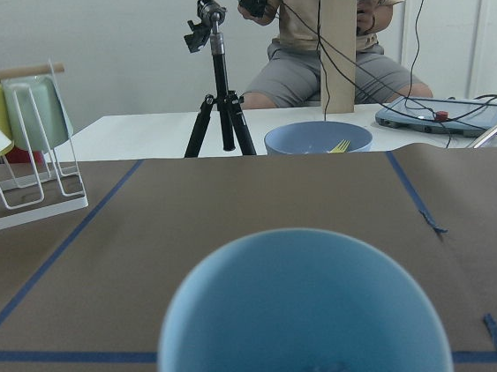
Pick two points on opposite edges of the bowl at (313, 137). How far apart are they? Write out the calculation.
Physical size ≈ 19.8 cm
Edges: (264, 139), (371, 135)
Size in the image = √((371 − 264)² + (139 − 135)²) = 107 px
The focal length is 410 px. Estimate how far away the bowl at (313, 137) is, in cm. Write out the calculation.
Depth = focal length × physical size ÷ size in the image = 410 × 19.8 ÷ 107 = 75.9 cm
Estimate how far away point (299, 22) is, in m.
1.560
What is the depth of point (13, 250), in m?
0.449
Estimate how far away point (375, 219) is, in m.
0.465
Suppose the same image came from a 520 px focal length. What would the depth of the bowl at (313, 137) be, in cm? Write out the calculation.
Depth = focal length × physical size ÷ size in the image = 520 × 19.8 ÷ 107 = 96.2 cm
